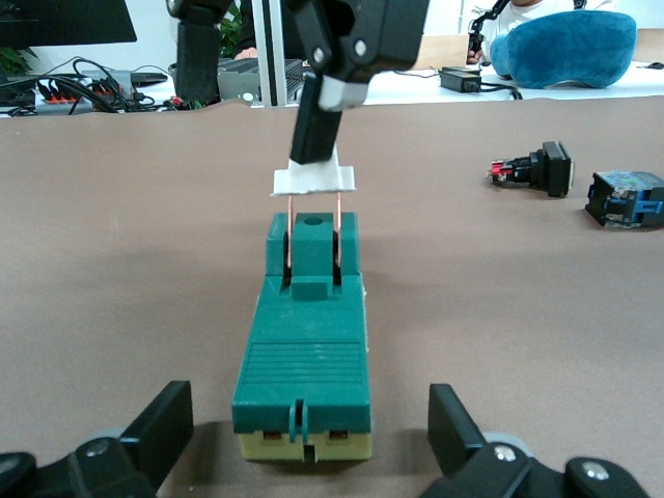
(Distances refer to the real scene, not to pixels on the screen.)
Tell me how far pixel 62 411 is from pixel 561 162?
0.35 meters

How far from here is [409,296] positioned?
0.21 metres

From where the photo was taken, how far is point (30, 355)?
0.18m

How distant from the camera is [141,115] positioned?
64.9cm

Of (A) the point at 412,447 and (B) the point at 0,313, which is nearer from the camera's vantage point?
(A) the point at 412,447

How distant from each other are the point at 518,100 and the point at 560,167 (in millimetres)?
454

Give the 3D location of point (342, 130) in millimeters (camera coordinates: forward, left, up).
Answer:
(536, -10, 165)

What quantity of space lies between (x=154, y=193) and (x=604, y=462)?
355 mm

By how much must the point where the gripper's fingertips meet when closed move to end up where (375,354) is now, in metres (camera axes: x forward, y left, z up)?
(0.014, -0.028, 0.018)

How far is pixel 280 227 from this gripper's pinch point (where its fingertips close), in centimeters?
7.9

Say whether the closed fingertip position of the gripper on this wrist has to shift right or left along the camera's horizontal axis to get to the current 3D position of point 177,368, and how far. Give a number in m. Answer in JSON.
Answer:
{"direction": "left", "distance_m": 0.058}

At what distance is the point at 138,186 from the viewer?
37.1 centimetres

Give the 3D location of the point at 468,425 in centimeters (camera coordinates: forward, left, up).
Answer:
(11.8, -3.9, -5.1)

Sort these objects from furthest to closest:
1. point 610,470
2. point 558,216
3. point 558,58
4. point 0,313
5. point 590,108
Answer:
point 558,58, point 590,108, point 558,216, point 0,313, point 610,470

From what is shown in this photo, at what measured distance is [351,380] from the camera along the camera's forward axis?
12.6 centimetres

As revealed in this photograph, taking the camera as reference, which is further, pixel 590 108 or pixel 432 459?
pixel 590 108

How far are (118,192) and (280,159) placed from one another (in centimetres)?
16.1

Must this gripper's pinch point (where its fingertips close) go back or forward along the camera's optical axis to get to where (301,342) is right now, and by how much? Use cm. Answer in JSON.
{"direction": "back", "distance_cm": 2.3}

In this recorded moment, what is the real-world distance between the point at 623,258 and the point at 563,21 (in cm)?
73.5

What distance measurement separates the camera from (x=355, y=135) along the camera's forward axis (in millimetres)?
508

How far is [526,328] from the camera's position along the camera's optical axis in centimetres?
19.1

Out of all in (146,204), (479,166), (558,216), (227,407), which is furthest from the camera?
(479,166)

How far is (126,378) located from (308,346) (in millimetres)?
87

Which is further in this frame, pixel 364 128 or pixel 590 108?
pixel 590 108

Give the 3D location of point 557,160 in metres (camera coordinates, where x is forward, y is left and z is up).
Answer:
(0.318, -0.177, 0.074)

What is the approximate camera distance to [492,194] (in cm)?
33.7

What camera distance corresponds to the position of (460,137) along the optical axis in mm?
494
